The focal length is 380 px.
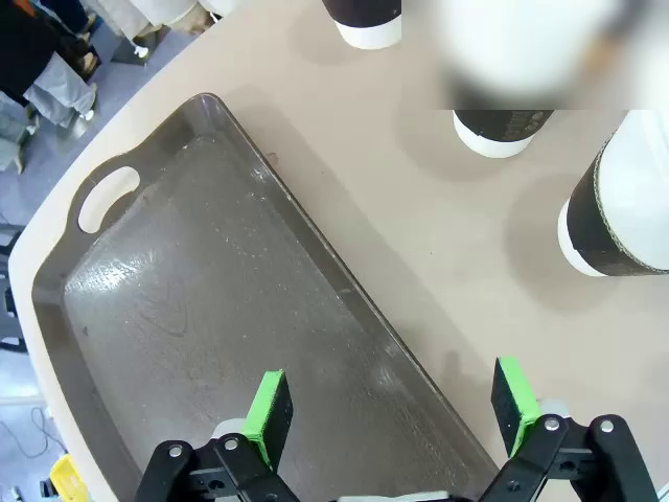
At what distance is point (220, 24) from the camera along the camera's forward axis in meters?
0.330

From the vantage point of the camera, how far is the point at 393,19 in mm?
244

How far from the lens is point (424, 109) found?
26.0 cm

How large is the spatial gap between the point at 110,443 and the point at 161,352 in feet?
0.370

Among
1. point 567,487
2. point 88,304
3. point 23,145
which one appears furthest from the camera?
point 23,145

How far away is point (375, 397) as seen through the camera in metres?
0.237

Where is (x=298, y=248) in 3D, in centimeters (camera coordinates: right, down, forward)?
(-2.5, -0.6, 26.7)

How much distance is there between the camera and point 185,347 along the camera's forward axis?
278 millimetres

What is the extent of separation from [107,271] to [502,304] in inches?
13.14

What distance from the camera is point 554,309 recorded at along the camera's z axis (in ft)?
0.712

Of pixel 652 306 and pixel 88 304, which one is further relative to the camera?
pixel 88 304

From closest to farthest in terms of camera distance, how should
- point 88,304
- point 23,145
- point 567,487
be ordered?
1. point 567,487
2. point 88,304
3. point 23,145

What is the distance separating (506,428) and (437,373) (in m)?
0.125

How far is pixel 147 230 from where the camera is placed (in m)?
0.305

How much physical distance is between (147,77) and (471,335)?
1.901 metres

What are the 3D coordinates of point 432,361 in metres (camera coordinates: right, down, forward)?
(0.063, 0.068, 0.233)

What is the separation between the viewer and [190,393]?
27.1 centimetres

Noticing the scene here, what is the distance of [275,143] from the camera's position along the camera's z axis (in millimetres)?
287

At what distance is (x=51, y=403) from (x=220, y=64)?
0.408 meters

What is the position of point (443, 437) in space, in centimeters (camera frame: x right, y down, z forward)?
(7.1, 11.8, 22.1)

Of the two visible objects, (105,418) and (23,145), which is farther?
(23,145)

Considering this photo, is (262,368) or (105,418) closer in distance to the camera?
(262,368)

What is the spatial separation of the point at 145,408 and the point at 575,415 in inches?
13.12
